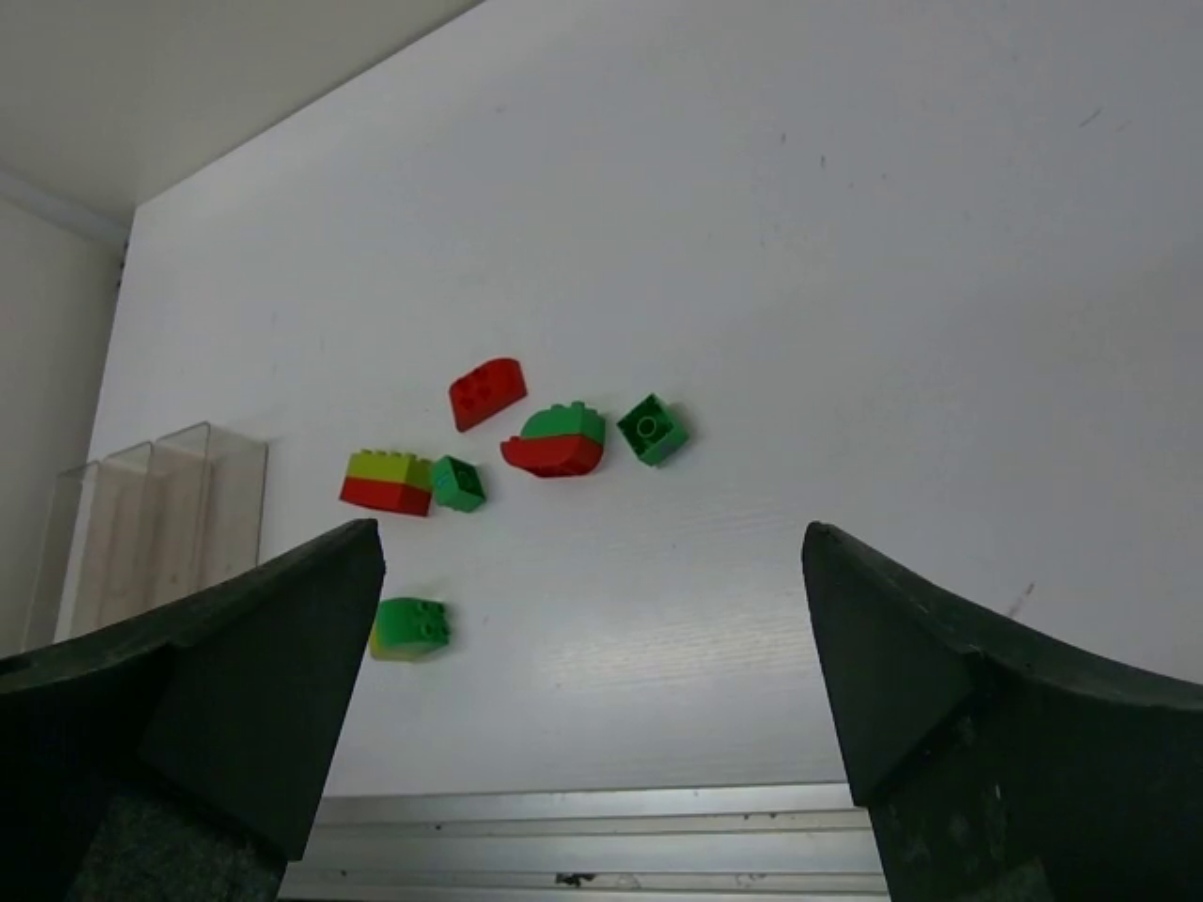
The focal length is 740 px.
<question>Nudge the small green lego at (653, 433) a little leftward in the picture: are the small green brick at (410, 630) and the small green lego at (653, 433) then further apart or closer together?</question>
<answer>Closer together</answer>
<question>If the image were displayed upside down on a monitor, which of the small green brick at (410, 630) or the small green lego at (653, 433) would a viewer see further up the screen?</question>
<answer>The small green brick</answer>
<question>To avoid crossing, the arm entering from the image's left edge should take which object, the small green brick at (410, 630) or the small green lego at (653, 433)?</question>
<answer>The small green brick</answer>
